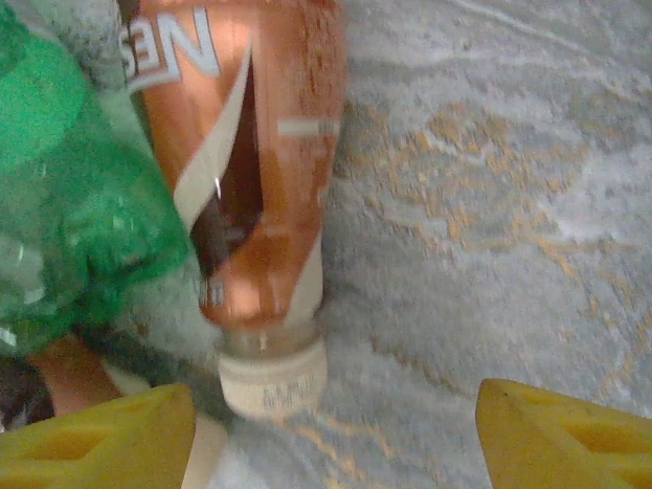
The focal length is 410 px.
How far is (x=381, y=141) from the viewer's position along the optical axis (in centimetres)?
13.6

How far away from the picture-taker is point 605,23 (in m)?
0.13

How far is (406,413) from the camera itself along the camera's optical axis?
0.452 ft

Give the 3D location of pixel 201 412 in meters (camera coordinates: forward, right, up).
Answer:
(0.147, -0.045, -0.060)

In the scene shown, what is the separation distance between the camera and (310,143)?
10.0cm

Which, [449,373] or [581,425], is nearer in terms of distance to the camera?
[581,425]

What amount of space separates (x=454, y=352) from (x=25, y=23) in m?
0.16

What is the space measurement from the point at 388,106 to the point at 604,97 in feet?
0.22

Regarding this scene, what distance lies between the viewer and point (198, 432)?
0.12m

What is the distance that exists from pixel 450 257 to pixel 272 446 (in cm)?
9.1

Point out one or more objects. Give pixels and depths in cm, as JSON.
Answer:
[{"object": "orange bottle", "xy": [256, 184], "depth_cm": 9.6}]

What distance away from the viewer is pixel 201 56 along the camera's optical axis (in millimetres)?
85

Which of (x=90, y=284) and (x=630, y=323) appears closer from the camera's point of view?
(x=90, y=284)

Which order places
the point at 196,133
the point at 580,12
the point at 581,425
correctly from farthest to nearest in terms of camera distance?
the point at 580,12
the point at 196,133
the point at 581,425

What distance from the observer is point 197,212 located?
10.1cm

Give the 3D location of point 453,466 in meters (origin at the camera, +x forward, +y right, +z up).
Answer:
(0.136, 0.043, -0.075)

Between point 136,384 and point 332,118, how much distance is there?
10.1 centimetres

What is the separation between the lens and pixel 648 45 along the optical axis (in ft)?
0.41
